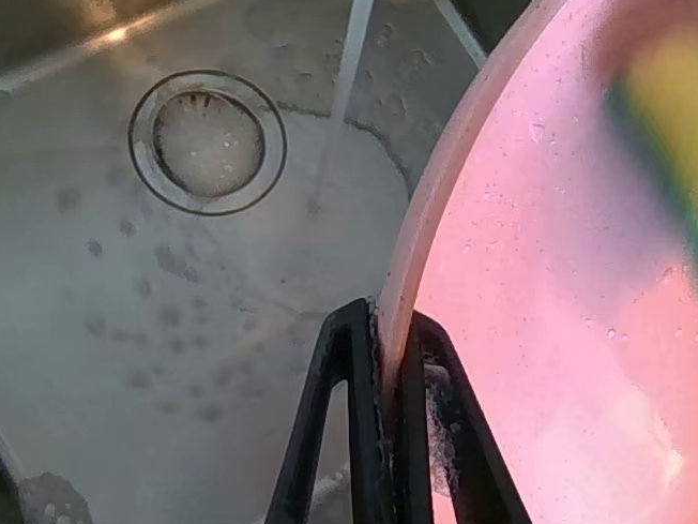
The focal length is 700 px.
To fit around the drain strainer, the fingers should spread 11.7 centimetres.
